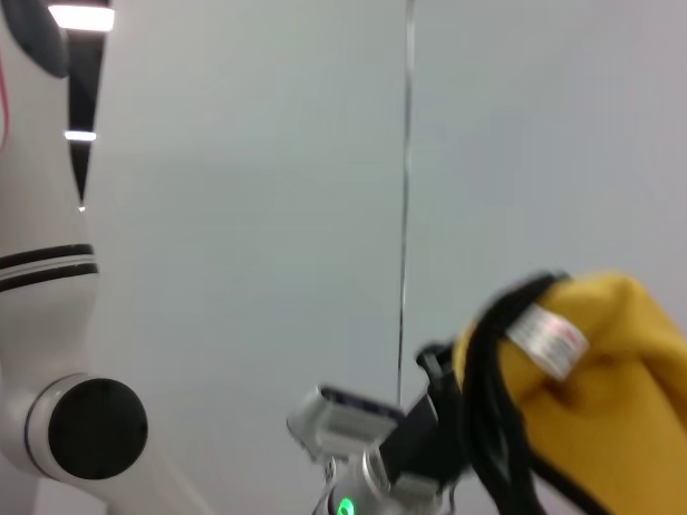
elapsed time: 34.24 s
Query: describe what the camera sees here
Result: A white robot arm with black round caps is on the left, and a gripper with a green light sits at the bottom near a yellow cloth with black trim, all against pale panels.
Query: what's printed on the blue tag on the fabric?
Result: The tag is white, not blue, and its print is too blurry to read.
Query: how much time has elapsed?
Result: 34.24 s have elapsed.
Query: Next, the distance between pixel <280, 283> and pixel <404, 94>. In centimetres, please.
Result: about 30 cm
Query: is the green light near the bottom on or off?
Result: The green light is on.
